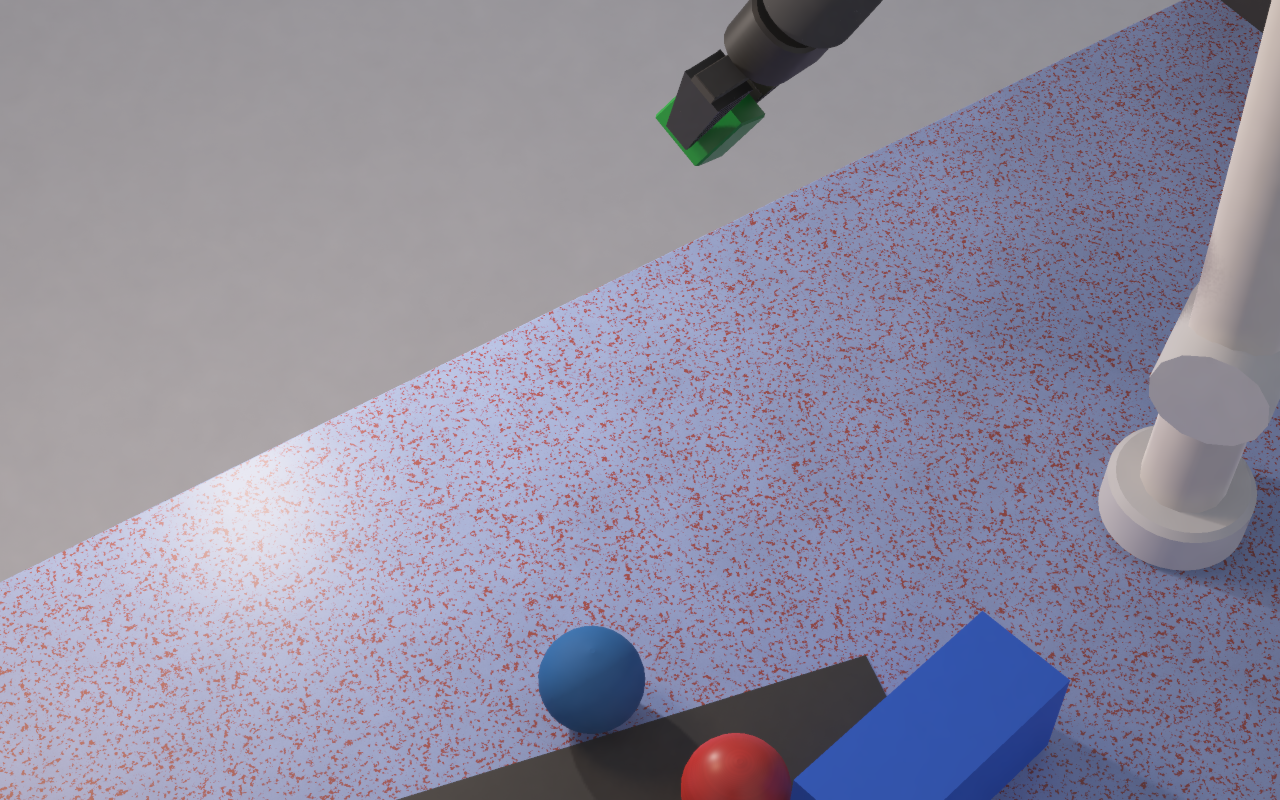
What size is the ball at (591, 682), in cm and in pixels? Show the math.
Physical size ≈ 5.5 cm
Opposite edges: (591, 626), (591, 733)
Size in pixels = 733 - 626 = 107 px
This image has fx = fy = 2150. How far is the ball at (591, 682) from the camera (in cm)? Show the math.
Distance from the camera = focal length * physical size / size in pixels = 2150 * 5.5 / 107 = 110.5 cm
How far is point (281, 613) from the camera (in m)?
1.196
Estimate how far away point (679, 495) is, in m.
1.255
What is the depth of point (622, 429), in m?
1.285
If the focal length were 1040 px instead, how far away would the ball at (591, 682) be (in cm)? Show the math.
Distance from the camera = focal length * physical size / size in pixels = 1040 * 5.5 / 107 = 53.5 cm
